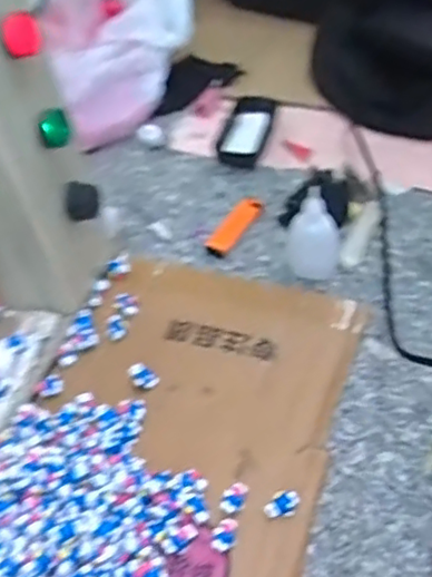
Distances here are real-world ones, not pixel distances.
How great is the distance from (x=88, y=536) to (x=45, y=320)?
0.198 m

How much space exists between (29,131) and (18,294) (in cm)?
13.3

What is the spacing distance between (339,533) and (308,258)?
253 millimetres

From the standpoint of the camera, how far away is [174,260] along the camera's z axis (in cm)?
65.2

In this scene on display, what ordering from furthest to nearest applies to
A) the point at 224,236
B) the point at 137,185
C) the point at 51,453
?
1. the point at 137,185
2. the point at 224,236
3. the point at 51,453

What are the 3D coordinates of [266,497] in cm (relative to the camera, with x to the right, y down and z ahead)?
(3.5, 14.6, 45.9)

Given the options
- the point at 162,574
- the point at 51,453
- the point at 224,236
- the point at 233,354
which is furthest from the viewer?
the point at 224,236

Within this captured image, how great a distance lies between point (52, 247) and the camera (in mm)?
545

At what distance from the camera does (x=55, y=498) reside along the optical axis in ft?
1.481

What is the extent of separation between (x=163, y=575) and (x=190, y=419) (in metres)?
0.133

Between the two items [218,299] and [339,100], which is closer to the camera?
[218,299]

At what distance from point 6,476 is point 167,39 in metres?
0.561

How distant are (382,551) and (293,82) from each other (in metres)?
0.596

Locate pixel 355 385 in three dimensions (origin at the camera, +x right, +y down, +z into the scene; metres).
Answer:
(0.113, 0.078, 0.534)

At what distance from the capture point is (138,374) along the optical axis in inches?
21.20

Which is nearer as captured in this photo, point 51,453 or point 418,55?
point 51,453

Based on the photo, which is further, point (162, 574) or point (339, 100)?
point (339, 100)

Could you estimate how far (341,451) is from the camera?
488 millimetres

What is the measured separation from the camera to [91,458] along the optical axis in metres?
0.473

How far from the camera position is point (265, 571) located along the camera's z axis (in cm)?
42.3

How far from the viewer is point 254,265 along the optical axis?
2.106ft

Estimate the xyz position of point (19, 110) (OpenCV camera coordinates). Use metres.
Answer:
(-0.136, -0.122, 0.498)

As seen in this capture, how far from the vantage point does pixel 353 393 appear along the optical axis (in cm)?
52.8
